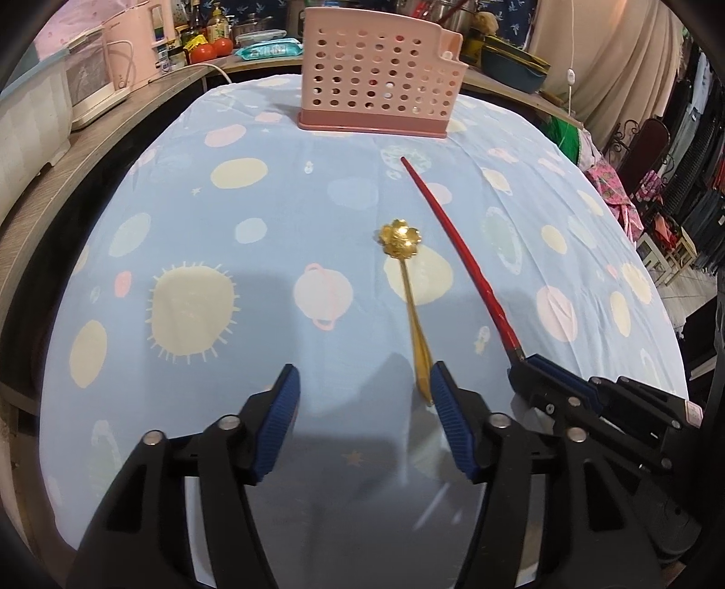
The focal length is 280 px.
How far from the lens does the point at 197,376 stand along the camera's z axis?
0.413 ft

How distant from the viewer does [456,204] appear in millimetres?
223

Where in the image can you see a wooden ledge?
[90, 150]

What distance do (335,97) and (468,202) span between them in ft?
0.586

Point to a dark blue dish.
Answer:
[514,67]

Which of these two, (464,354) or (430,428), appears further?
(464,354)

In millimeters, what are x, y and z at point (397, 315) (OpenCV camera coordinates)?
(20, 12, 161)

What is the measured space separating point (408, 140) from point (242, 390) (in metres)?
0.290

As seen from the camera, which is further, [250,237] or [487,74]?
[487,74]

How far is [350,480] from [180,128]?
0.421 metres

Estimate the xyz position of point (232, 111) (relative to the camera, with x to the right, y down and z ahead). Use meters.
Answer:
(-0.178, -0.248, 0.290)

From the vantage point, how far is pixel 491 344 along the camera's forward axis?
0.157 meters

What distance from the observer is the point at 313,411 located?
0.127m

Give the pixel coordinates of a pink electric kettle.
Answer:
(135, 45)

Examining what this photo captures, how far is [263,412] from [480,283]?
0.512 feet

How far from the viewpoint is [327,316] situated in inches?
6.10

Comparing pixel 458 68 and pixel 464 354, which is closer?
pixel 464 354

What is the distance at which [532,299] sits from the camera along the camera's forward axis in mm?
179

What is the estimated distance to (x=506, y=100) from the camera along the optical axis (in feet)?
2.001

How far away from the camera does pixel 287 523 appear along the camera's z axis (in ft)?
0.308
